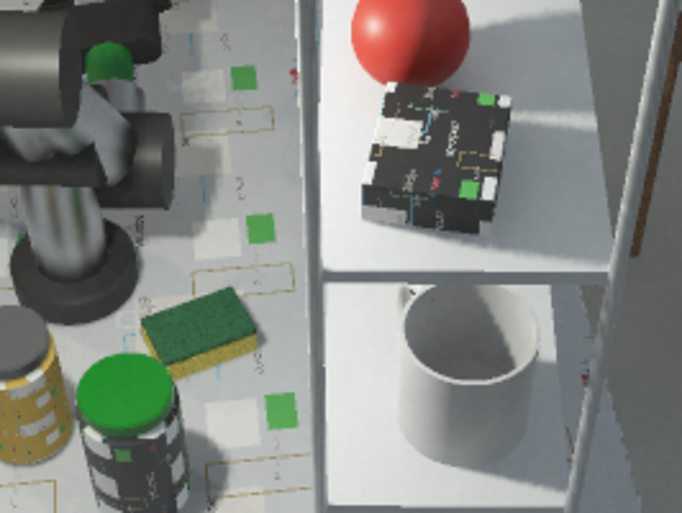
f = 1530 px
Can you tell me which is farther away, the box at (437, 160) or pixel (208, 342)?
Pixel (208, 342).
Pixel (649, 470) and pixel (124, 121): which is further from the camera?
Pixel (649, 470).
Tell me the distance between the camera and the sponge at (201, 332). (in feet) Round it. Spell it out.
Four feet.
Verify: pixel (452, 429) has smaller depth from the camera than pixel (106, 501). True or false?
True.
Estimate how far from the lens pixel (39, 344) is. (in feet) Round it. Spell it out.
Four feet.
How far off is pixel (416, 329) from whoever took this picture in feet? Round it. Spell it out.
Three feet.
